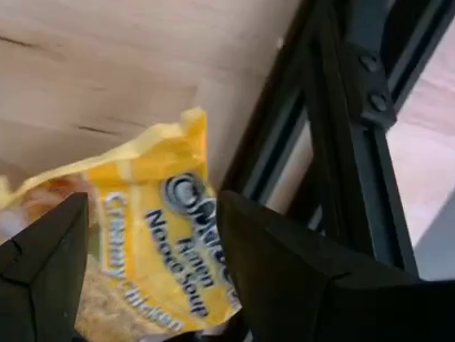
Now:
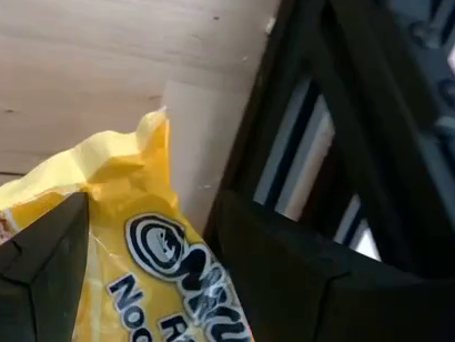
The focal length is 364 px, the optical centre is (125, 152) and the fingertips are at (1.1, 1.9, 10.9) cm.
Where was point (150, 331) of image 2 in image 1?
[170, 244]
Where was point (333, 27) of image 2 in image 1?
[317, 53]
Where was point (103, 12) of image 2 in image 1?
[164, 29]
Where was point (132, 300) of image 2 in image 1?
[159, 224]
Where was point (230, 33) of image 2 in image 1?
[249, 47]
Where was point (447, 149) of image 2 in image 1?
[373, 136]
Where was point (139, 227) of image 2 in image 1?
[173, 180]
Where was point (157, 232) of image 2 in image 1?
[185, 185]
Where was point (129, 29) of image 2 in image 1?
[180, 40]
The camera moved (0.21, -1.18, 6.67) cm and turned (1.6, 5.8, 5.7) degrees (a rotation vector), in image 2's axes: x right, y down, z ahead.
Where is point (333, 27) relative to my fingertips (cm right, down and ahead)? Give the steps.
Same point in image 1: (317, 53)
Lens distortion: small
Without the rotation = (317, 53) rotated by (-1.6, -5.8, -5.7) degrees = (261, 52)
Disparity in x = 261 − 333 = -72 px
Pixels from centre = 261 − 125 = 136 px
Depth = (focal length × move right − pixels from centre × move ahead) / disparity = (364 × 0.21 − 136 × 6.67) / (-72) = (76.44 − 907.12) / (-72) = -830.68 / (-72) = 11.5 cm
Right of the camera = (x − centre x) × depth / focal length = (333 − 125) × 11.5 / 364 = 6.6 cm
Down from the camera = (y − centre y) × depth / focal length = (27 − 152) × 11.5 / 364 = -3.9 cm
From the fingertips = (right, down, depth) − fingertips = (6.6, -3.9, 11.5) − (1.1, 1.9, 10.9) = (5.5, -5.8, 0.6) cm
Between the fingers? no
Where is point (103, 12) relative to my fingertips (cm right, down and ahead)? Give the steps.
Same point in image 1: (164, 29)
Lens distortion: small
Without the rotation = (164, 29) rotated by (-1.6, -5.8, -5.7) degrees = (115, 39)
Disparity in y = 39 − 12 = 27 px
Pixels from centre = 39 − 152 = -113 px
Depth = (focal length × move down − pixels from centre × move ahead) / disparity = (364 × (-1.18) − (-113) × 6.67) / 27 = (-429.52 − (-753.71)) / 27 = 324.19 / 27 = 12.0 cm
Right of the camera = (x − centre x) × depth / focal length = (103 − 125) × 12.0 / 364 = -0.7 cm
Down from the camera = (y − centre y) × depth / focal length = (12 − 152) × 12.0 / 364 = -4.6 cm
From the fingertips = (right, down, depth) − fingertips = (-0.7, -4.6, 12.0) − (1.1, 1.9, 10.9) = (-1.8, -6.5, 1.1) cm
Between the fingers? no
